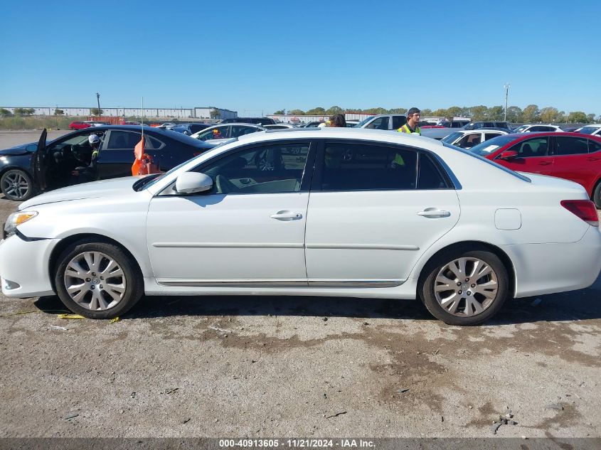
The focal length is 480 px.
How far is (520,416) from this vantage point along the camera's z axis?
2.91 meters

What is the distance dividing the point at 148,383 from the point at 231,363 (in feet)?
1.92

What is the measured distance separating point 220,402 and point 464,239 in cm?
226

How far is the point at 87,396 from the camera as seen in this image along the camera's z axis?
3105 mm

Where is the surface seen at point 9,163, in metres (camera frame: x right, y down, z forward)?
(-5.51, -1.16, 9.09)

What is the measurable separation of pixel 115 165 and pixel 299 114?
70405 millimetres

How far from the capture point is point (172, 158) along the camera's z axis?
790cm

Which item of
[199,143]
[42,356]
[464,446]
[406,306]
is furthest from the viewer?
[199,143]

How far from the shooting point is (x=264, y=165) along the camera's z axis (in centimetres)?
414

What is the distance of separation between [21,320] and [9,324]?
0.31 feet

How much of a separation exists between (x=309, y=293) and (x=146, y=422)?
169 centimetres

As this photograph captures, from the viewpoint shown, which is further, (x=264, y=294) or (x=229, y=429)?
(x=264, y=294)

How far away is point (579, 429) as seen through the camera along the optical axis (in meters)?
2.80

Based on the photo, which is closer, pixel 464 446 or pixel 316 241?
pixel 464 446

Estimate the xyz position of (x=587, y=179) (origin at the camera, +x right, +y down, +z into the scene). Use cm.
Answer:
(549, -87, 918)

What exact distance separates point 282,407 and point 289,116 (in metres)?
66.7

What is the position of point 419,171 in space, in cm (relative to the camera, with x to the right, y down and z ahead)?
(100, -45, 405)

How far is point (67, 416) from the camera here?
9.50ft

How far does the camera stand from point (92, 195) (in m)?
4.25

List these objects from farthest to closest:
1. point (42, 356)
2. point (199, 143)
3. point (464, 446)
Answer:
point (199, 143), point (42, 356), point (464, 446)

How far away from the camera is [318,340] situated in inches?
152

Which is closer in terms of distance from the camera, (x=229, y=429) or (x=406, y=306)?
(x=229, y=429)

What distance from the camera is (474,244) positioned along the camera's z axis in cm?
396
